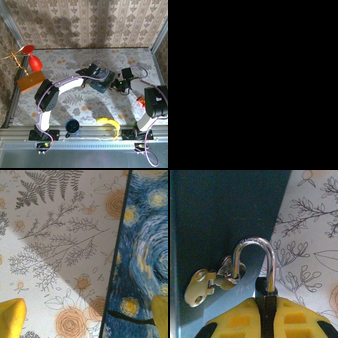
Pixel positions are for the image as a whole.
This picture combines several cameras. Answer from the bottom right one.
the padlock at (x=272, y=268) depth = 7.6 cm.
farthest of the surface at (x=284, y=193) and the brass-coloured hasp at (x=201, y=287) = The surface at (x=284, y=193).
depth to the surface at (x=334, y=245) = 8.3 cm.
